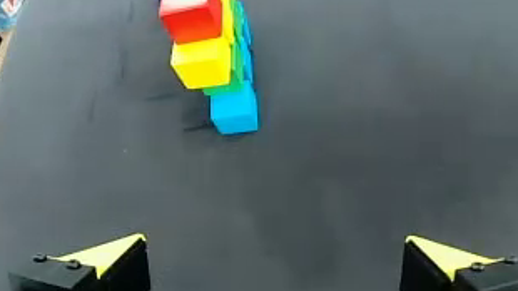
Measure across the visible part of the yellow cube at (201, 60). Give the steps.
Actual span ≈ 2.8 cm
Endpoints: (198, 42), (207, 85)
Apparent span = √((207 - 198)² + (85 - 42)²) = 44 px
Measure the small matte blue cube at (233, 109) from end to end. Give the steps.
Actual span ≈ 3.3 cm
Endpoints: (212, 112), (256, 106)
Apparent span = √((256 - 212)² + (112 - 106)²) = 44 px
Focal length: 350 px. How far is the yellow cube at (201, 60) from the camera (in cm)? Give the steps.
Distance = focal length · actual span / apparent span = 350 · 2.8 / 44 = 22.3 cm
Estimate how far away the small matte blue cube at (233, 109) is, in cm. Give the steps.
Distance = focal length · actual span / apparent span = 350 · 3.3 / 44 = 26.2 cm
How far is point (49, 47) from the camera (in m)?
0.369
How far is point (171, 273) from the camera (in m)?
0.235
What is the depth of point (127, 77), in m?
0.324
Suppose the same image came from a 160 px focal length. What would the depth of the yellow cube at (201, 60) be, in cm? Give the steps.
Distance = focal length · actual span / apparent span = 160 · 2.8 / 44 = 10.2 cm
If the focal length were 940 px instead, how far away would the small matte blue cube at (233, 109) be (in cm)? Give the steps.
Distance = focal length · actual span / apparent span = 940 · 3.3 / 44 = 70.5 cm
